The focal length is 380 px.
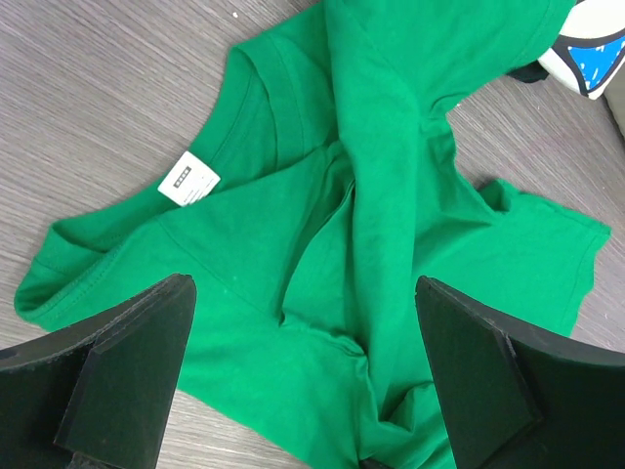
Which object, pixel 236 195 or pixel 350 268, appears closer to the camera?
pixel 236 195

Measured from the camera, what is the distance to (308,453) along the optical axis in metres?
0.34

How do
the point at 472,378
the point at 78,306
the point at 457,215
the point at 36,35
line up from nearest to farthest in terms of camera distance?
the point at 472,378
the point at 36,35
the point at 78,306
the point at 457,215

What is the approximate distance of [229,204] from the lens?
263mm

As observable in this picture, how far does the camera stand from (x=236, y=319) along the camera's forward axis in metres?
0.28

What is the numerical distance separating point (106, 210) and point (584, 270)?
511 mm

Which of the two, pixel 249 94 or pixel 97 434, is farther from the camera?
pixel 249 94

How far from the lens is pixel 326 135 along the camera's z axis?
0.910 feet

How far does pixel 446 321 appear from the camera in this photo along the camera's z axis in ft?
0.38

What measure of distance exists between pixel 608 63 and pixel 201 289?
1.148 ft

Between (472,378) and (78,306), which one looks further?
(78,306)

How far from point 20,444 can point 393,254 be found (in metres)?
0.26

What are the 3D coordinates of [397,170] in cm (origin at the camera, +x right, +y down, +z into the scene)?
(6.1, -4.8, 27.7)

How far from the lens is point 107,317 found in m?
0.10

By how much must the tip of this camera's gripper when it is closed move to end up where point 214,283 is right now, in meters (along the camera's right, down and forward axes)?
(-0.067, 0.015, 0.122)

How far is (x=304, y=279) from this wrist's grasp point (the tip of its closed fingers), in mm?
147

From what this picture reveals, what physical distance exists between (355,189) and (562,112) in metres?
0.27

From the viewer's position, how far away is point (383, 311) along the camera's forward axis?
313 millimetres

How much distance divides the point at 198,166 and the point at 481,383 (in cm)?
21.3

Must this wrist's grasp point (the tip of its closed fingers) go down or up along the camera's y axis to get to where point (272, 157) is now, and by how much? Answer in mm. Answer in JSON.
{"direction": "up", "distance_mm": 74}

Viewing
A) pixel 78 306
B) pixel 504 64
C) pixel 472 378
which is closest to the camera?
pixel 472 378

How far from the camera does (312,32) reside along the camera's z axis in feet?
0.84

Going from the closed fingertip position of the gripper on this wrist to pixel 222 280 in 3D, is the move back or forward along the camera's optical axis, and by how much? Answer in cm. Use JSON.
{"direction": "forward", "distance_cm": 12.4}

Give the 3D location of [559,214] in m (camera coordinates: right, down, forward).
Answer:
(0.270, -0.024, 0.417)

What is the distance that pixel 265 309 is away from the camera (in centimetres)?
29.1

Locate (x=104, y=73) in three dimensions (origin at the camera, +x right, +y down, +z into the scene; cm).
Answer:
(-12.2, -9.5, 22.2)

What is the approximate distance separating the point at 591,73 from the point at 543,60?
46 mm
